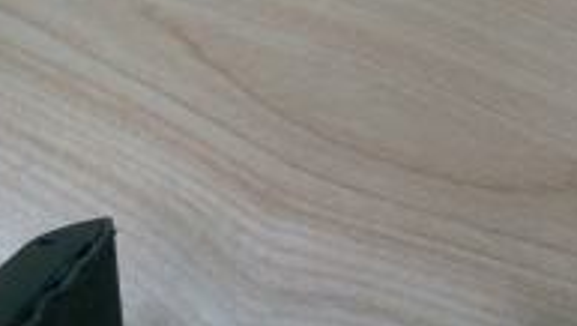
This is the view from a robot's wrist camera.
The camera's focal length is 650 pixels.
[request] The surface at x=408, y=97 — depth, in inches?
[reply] 5.3in
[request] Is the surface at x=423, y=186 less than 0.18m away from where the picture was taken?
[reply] yes
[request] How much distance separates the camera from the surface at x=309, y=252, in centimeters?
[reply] 11.9cm
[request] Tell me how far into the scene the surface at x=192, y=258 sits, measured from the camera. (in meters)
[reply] 0.118m
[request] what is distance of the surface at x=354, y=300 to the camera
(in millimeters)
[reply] 114mm
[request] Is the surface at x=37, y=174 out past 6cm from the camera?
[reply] yes
